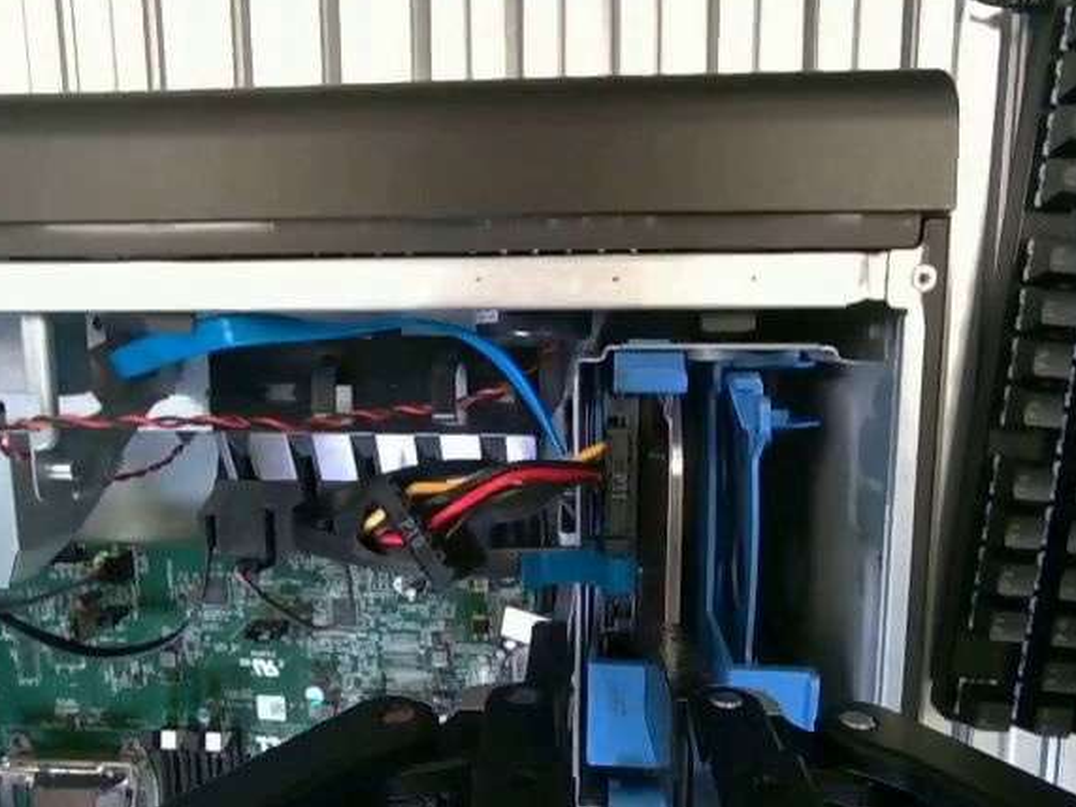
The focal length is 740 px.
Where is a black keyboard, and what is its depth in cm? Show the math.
Position in the image: (1044, 651)
Endpoints: (1043, 38), (1043, 734)
Apparent size = 734 − 38 = 696 px
True size ≈ 27.7 cm
Distance = focal length × true size / apparent size = 740 × 27.7 / 696 = 29.5 cm
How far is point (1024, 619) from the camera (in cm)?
29.2
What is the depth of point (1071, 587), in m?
0.29
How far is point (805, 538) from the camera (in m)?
0.22
